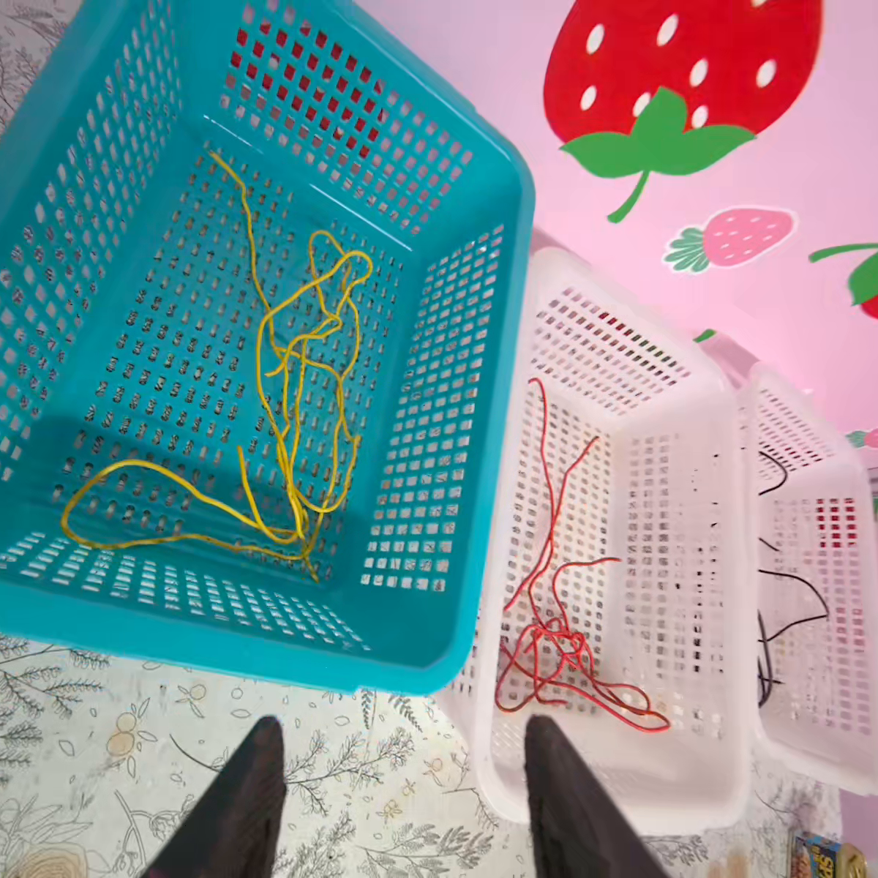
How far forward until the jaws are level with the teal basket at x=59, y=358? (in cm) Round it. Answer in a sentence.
Only counting the approach direction, the teal basket at x=59, y=358 is forward of the fingertip plane by 20 centimeters.
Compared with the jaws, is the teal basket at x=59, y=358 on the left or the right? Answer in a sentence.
For alignment with the teal basket at x=59, y=358, the direction of travel is left.
